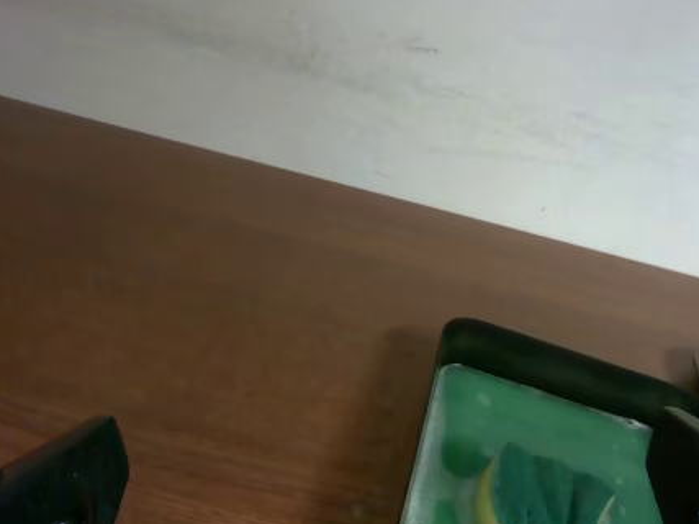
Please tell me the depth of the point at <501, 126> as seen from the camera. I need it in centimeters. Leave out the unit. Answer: 57.7
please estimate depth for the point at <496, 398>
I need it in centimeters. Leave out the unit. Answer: 35.5
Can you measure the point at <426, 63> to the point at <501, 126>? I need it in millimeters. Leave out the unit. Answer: 108
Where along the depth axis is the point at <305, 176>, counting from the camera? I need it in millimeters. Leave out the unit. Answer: 640
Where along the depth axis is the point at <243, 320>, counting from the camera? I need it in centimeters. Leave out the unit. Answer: 39.2
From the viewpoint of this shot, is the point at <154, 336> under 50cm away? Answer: Yep.
